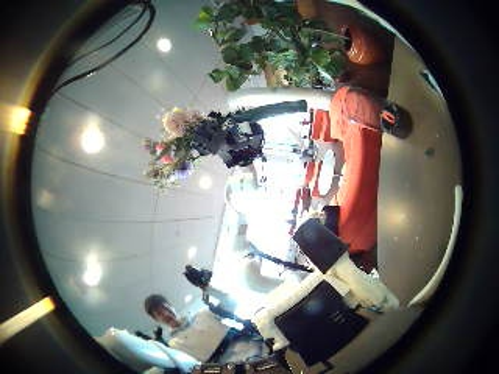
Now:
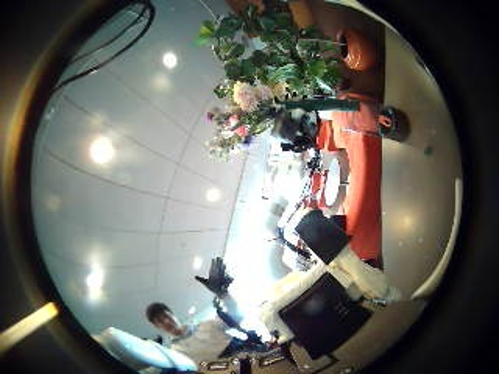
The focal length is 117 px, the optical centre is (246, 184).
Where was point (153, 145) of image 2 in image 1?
[144, 132]
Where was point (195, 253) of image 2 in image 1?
[189, 241]
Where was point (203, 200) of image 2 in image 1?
[195, 187]
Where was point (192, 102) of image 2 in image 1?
[185, 87]
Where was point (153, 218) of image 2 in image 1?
[146, 208]
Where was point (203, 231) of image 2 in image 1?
[197, 219]
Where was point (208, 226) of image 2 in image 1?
[201, 214]
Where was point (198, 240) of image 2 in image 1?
[192, 228]
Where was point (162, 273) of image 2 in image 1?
[158, 263]
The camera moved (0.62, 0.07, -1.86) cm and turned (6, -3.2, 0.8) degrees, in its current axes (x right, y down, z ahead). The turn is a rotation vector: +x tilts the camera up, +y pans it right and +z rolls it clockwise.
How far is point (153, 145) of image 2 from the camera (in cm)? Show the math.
Same point in image 1: (144, 132)
Lens distortion: too large to triangulate
Depth by eye ≈ 126.4 cm
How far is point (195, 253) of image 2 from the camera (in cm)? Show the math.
Same point in image 1: (189, 241)
Lens distortion: too large to triangulate
Depth by eye ≈ 213.6 cm
